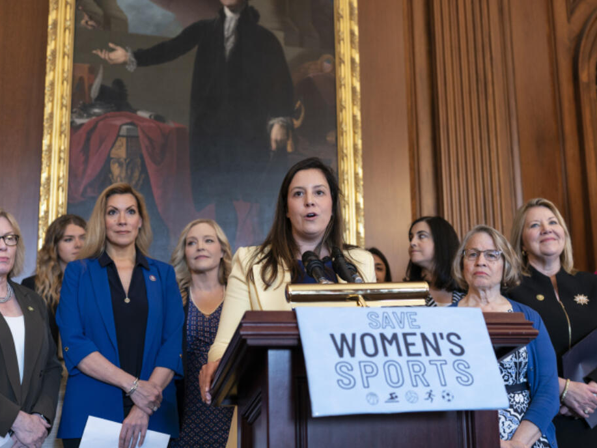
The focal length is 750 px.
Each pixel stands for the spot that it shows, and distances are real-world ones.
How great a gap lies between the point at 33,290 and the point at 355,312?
2698 mm

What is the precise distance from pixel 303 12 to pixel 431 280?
2.58 metres

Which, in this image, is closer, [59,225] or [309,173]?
[309,173]

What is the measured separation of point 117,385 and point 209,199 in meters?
2.20

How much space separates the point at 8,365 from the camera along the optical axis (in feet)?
10.3

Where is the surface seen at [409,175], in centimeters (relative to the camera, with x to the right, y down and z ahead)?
(86, -38, 583)

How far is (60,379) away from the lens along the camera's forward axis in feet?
11.2

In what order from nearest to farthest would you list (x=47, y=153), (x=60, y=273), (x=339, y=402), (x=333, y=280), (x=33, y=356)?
(x=339, y=402) → (x=333, y=280) → (x=33, y=356) → (x=60, y=273) → (x=47, y=153)

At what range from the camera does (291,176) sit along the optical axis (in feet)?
8.35

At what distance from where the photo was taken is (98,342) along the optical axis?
3455 mm

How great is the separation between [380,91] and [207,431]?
10.6 ft

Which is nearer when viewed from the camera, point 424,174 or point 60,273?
point 60,273

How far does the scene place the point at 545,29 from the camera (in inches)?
254

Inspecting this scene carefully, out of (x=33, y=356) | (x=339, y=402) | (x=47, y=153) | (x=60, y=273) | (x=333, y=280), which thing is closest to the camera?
(x=339, y=402)

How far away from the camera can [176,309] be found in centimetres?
363

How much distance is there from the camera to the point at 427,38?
615cm

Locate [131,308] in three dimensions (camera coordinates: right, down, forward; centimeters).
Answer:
(-79, 40, 355)

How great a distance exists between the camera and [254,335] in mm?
1525

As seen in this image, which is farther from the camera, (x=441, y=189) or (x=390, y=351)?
(x=441, y=189)

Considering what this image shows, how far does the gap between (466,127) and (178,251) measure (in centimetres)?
274

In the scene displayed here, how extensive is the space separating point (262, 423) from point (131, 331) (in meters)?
1.90

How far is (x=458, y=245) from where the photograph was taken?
4.43 m

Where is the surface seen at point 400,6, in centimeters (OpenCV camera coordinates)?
(83, -177, 612)
